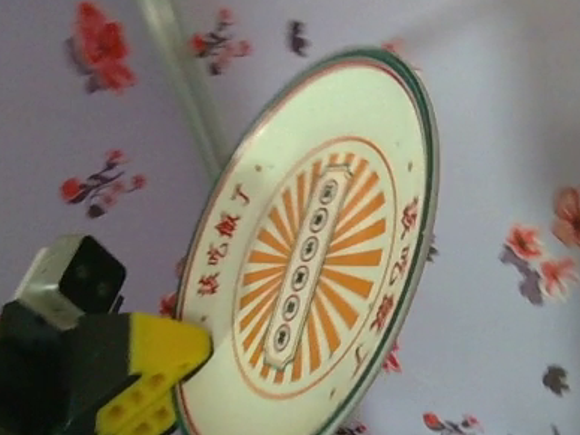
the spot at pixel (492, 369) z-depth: 0.696 metres.
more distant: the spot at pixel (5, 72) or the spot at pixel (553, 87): The spot at pixel (5, 72).
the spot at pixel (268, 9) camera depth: 0.728 metres.
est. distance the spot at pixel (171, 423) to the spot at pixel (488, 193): 0.439 metres.
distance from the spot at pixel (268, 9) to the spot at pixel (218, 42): 0.113 metres.
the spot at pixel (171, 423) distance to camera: 0.284 metres.
